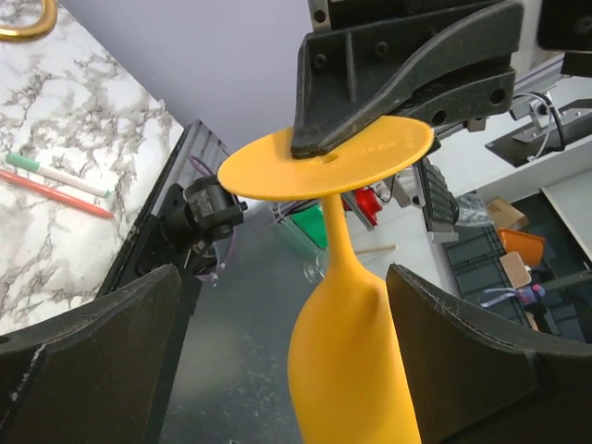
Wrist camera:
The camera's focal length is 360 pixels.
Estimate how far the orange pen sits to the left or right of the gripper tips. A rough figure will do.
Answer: left 32 centimetres
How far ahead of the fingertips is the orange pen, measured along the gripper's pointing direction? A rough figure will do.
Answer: approx. 22 centimetres
